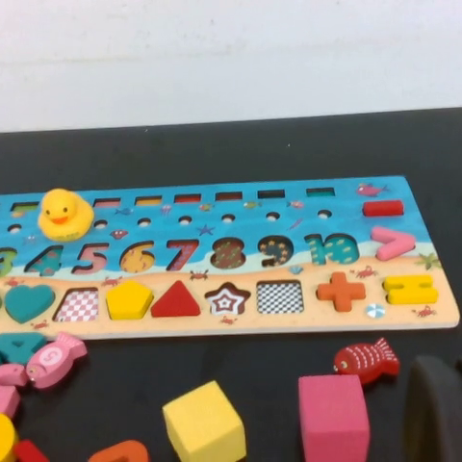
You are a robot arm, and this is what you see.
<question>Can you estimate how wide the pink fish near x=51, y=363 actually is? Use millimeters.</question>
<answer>Approx. 24 millimeters</answer>
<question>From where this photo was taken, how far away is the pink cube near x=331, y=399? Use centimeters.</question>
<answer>Approx. 30.7 centimeters</answer>
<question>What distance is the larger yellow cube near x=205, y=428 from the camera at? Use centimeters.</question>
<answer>Approx. 31.0 centimeters</answer>
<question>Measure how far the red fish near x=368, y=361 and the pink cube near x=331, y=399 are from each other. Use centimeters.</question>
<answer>Approx. 6.7 centimeters</answer>
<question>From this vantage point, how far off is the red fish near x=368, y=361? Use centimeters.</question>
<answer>Approx. 36.4 centimeters</answer>
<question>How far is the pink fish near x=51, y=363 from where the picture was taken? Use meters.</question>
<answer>Approx. 0.390 meters</answer>
